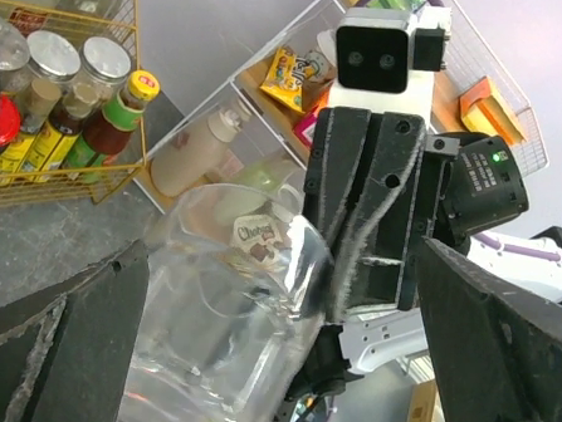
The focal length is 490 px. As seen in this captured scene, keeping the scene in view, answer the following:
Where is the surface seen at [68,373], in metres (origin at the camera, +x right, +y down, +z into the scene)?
(-0.041, 0.032, 0.098)

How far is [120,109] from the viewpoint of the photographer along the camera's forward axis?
0.526 m

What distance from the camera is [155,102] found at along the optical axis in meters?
0.858

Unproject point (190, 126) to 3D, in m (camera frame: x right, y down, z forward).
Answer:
(-0.130, -0.122, 0.704)

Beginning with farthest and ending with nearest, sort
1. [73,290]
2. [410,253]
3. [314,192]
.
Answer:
[314,192], [410,253], [73,290]

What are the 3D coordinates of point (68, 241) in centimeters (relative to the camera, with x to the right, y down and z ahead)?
(-26.8, 3.9, 62.5)

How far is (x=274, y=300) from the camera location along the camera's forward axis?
171mm

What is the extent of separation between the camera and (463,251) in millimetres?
368

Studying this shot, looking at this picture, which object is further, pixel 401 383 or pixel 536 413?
pixel 401 383

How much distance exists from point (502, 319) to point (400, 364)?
995mm

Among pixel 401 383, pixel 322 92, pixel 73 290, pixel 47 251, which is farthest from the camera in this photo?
pixel 401 383

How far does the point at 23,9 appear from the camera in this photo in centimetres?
48.8

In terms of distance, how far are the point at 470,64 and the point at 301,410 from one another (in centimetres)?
57.7

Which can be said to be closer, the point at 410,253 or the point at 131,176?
the point at 410,253

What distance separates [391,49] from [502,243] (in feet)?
0.903

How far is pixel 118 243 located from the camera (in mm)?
679

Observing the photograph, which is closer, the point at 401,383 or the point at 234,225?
the point at 234,225

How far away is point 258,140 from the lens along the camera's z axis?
0.840m

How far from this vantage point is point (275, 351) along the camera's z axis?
0.169 meters

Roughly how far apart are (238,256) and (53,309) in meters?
0.083

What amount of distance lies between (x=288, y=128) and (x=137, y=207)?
10.23 inches

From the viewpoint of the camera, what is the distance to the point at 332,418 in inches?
32.11

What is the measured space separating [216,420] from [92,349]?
5.9 cm
